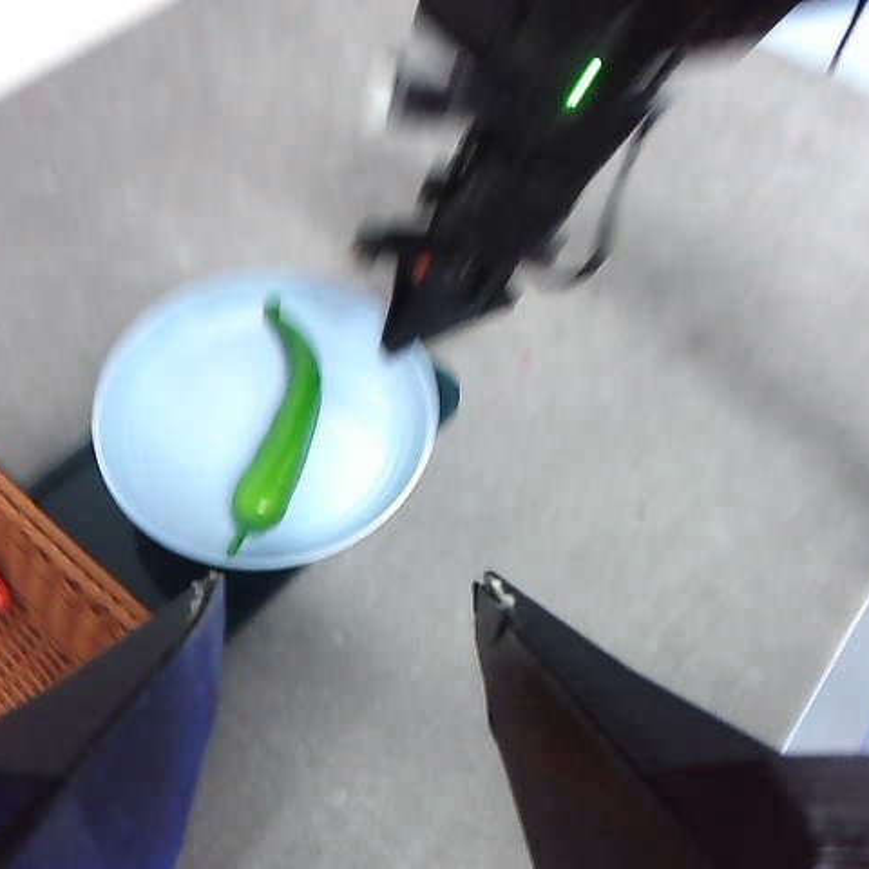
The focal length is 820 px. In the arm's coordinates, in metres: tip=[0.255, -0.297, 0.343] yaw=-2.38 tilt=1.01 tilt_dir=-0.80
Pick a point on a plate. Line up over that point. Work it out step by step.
Plate: at (176, 487)
Going straight down, the gripper lands: below the image
Gap right in the image ≈ -0.108 m
Gap up in the image ≈ 0.211 m
Image right, in the arm's axes = (cos(yaw), sin(yaw)) = (cos(-2.38), sin(-2.38)) = (-0.724, -0.690)
Image up, in the arm's axes = (-sin(yaw), cos(yaw)) = (0.690, -0.724)
Move = gap right * image right + gap up * image up = -0.108 * (-0.724, -0.690) + 0.211 * (0.690, -0.724) = (0.224, -0.078) m
Goal = tip + move = (0.255, -0.297) + (0.224, -0.078) = (0.479, -0.375) m
Distance to move = sqrt(0.224^2 + (-0.078)^2) = 0.237 m
Lined up to begin with (within 0.02 m)? 0.237 >= 0.02, so no
